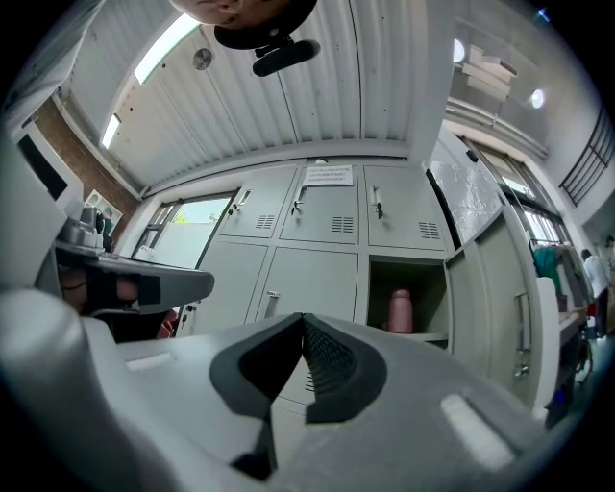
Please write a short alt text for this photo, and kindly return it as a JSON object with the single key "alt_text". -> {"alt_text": "Fisheye view past a dark-tipped gripper towards grey metal lockers, one of them open, in a bright room."}
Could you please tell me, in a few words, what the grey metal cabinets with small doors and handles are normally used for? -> Storing personal belongings
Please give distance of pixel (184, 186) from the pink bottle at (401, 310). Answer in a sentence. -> It's about 3169 millimeters.
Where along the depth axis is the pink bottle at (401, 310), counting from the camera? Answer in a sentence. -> Its depth is about 366 millimeters.
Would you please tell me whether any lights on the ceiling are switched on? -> Yes, there are lights glowing on the ceiling.
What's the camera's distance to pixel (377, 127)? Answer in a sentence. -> The depth is 1172 millimeters.
